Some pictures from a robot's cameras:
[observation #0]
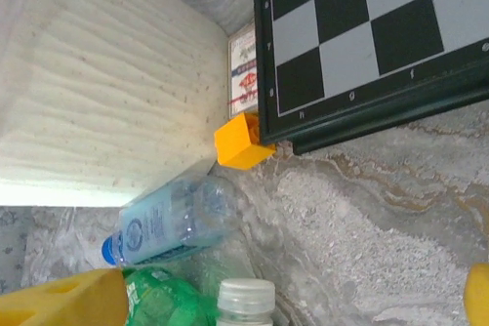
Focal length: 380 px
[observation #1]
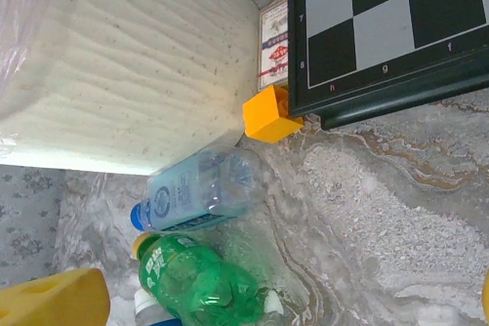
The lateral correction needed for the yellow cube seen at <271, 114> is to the left.
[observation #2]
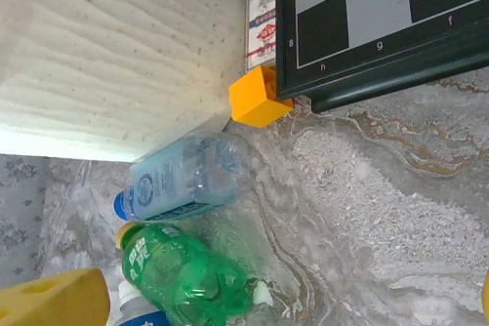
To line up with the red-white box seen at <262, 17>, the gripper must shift left.
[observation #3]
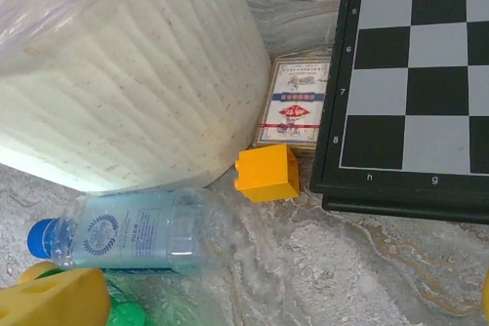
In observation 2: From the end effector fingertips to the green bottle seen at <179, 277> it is 212 millimetres.
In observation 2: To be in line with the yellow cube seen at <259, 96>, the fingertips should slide 25 millimetres to the left.
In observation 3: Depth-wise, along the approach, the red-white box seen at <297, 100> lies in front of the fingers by 232 millimetres.
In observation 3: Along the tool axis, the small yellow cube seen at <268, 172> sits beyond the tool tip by 173 millimetres.
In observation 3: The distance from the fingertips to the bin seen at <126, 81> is 158 millimetres.
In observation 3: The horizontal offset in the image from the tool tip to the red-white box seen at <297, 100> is 4 millimetres to the right.
